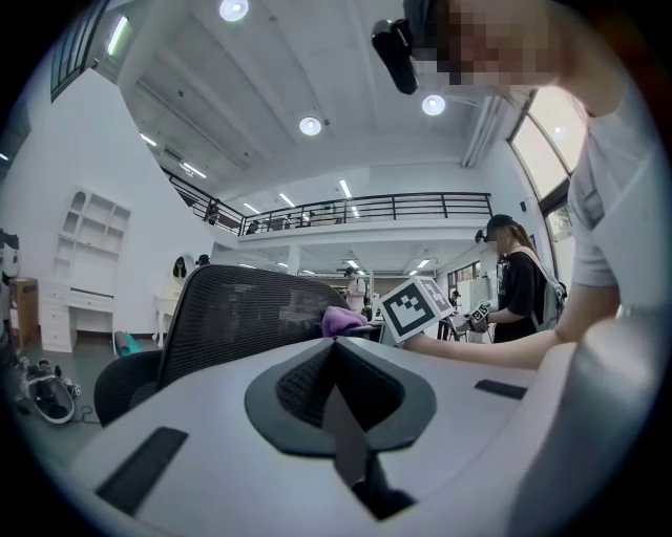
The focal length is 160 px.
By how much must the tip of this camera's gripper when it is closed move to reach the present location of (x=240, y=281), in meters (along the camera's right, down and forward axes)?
(-0.135, -0.029, 0.084)

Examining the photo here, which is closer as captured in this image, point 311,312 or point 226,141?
point 311,312

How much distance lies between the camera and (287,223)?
464.9 centimetres

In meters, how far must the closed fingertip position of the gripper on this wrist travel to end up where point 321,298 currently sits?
0.204

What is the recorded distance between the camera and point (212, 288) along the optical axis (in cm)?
15.5

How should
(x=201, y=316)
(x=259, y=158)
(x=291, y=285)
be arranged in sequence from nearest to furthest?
1. (x=201, y=316)
2. (x=291, y=285)
3. (x=259, y=158)

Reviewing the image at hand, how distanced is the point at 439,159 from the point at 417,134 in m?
1.102

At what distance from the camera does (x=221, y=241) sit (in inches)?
164.89

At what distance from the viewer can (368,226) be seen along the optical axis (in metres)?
3.388

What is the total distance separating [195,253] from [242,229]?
10.082 feet

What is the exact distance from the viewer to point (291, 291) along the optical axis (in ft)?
0.866

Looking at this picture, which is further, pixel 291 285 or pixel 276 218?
pixel 276 218

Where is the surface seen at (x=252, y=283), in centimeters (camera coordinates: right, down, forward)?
(-11.8, 2.9, 20.9)

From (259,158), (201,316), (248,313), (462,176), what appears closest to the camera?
(201,316)

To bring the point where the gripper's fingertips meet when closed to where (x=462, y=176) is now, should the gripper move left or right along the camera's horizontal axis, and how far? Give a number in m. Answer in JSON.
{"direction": "right", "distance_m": 3.590}

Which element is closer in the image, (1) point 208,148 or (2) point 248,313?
(2) point 248,313

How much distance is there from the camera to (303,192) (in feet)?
20.503

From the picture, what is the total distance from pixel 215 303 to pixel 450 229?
3822 mm

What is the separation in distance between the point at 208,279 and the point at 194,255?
329.4 cm

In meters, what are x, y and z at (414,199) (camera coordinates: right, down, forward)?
(1.947, -1.583, 3.538)

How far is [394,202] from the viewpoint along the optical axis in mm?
3551

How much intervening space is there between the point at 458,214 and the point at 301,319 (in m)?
4.456

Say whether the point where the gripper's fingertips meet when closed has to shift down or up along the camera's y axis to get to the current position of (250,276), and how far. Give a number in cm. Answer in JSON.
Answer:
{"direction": "up", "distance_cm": 3.5}

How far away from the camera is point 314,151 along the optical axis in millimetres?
4407

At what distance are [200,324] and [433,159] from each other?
528.8 cm

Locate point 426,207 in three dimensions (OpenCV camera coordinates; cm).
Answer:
(218.3, -135.3, 337.2)

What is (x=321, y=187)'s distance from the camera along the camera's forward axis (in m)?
5.868
